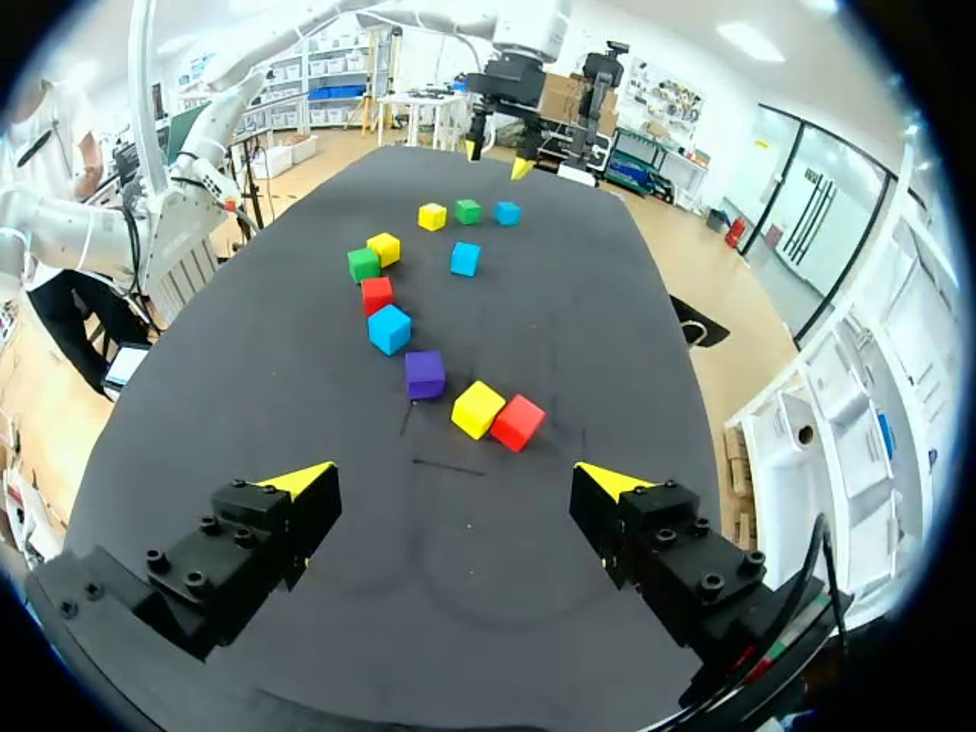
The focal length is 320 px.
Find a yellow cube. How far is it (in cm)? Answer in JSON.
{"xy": [479, 404], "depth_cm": 25.0}
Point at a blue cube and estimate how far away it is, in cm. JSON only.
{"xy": [388, 324], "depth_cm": 29.0}
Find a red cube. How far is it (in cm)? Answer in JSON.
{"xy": [513, 427], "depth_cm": 24.3}
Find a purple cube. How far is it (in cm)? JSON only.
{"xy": [424, 365], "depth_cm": 26.7}
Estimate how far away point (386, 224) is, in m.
0.46
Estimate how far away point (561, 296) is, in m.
0.40
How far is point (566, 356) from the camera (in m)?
0.34
